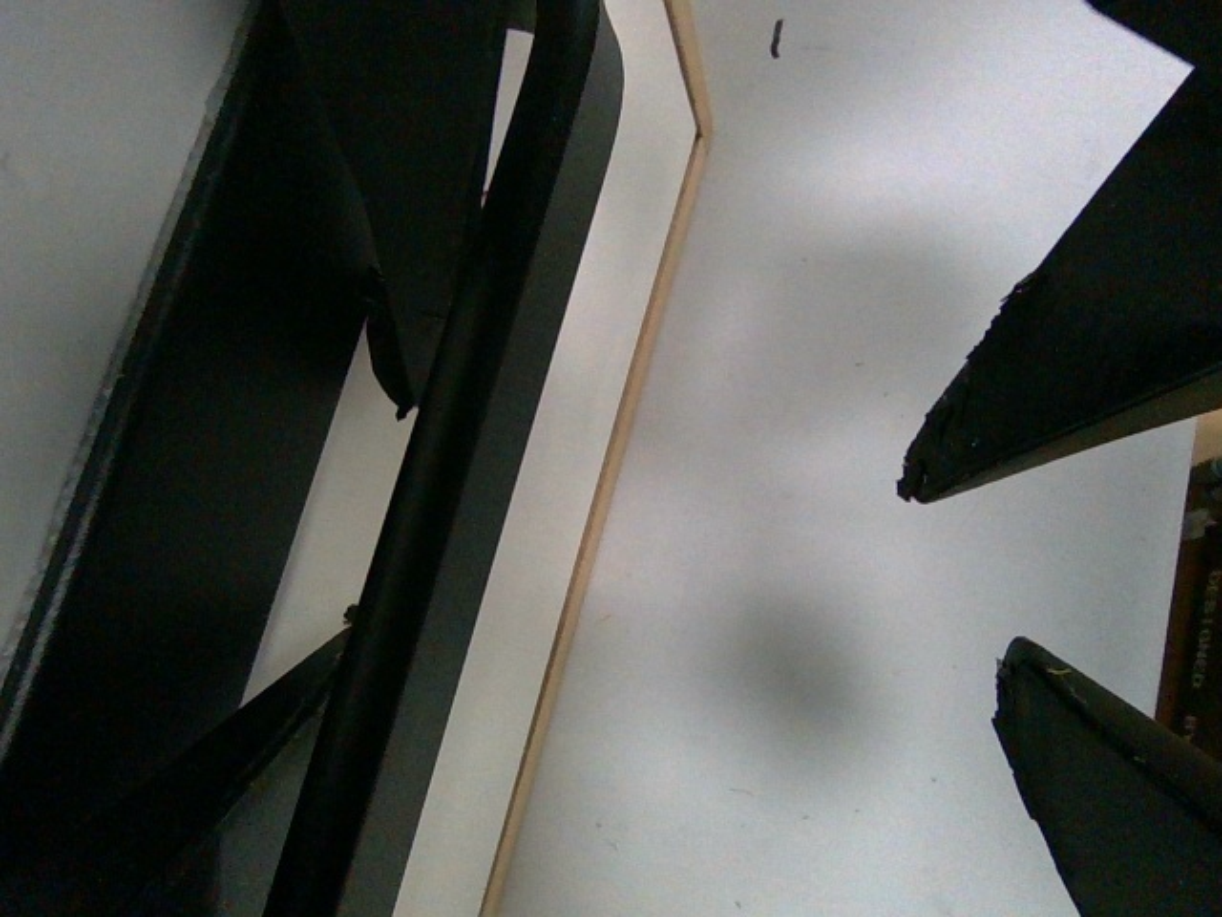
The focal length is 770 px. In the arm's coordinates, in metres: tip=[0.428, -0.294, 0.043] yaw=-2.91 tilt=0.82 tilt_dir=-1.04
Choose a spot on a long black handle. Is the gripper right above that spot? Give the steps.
Long black handle: at (461, 480)
Spot straight below the gripper: (760, 651)
Error right in the image ≈ -0.011 m
Error up in the image ≈ 0.011 m
Image right, in the arm's axes = (cos(yaw), sin(yaw)) = (cos(-2.91), sin(-2.91)) = (-0.973, -0.230)
Image up, in the arm's axes = (-sin(yaw), cos(yaw)) = (0.230, -0.973)
Move = error right × image right + error up × image up = -0.011 × (-0.973, -0.230) + 0.011 × (0.230, -0.973) = (0.013, -0.008) m
Goal = tip + move = (0.428, -0.294) + (0.013, -0.008) = (0.441, -0.302) m
Distance to move = √(0.013² + (-0.008)²) = 0.015 m
Lined up (within 0.02 m)? 0.015 < 0.02, so yes
